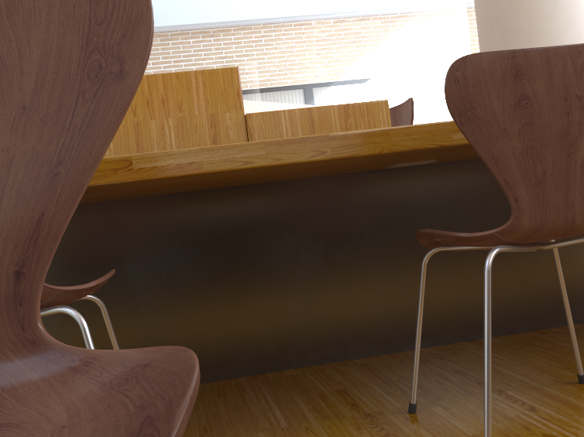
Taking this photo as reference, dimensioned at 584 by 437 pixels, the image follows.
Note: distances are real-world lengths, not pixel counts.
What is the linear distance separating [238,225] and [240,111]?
44cm

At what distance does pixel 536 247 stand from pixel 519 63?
346mm

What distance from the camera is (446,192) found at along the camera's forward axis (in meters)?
2.11

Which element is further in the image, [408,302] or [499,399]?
[408,302]

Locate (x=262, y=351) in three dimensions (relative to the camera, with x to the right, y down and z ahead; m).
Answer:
(-0.09, 0.39, 2.01)

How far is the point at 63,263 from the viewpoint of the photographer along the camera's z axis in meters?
1.91

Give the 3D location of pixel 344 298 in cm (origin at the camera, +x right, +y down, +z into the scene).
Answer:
(16, 24, 205)

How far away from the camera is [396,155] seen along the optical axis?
145 cm

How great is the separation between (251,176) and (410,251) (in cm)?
72

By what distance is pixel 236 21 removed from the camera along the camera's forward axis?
22.2 ft

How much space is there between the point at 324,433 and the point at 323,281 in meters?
0.67

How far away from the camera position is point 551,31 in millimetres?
2487

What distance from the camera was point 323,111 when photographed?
7.48 ft

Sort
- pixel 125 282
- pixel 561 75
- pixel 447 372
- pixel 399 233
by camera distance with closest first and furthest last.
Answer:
1. pixel 561 75
2. pixel 447 372
3. pixel 125 282
4. pixel 399 233

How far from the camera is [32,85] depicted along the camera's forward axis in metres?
0.49

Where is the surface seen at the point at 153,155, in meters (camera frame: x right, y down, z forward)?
(-0.25, -0.12, 1.24)

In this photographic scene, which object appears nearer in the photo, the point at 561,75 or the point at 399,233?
the point at 561,75

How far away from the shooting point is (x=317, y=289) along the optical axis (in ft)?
6.69

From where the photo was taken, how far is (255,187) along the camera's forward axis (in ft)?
6.59

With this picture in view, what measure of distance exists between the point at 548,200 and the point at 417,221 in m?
0.90

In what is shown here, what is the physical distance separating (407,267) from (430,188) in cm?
25

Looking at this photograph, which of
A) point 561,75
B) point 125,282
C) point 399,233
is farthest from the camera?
point 399,233

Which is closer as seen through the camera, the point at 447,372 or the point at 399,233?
the point at 447,372
